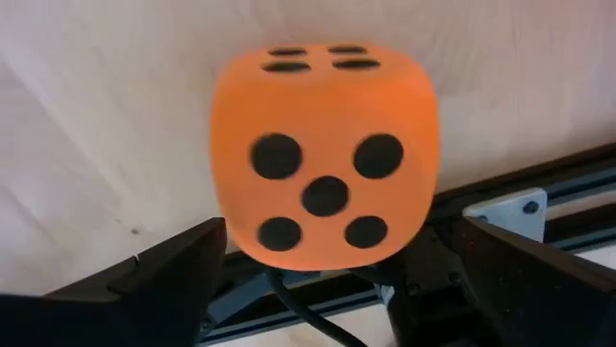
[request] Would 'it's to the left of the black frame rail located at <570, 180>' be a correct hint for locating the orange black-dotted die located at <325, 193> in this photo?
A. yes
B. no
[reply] A
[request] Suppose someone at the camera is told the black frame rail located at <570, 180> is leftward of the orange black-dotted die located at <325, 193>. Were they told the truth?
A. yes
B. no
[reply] B
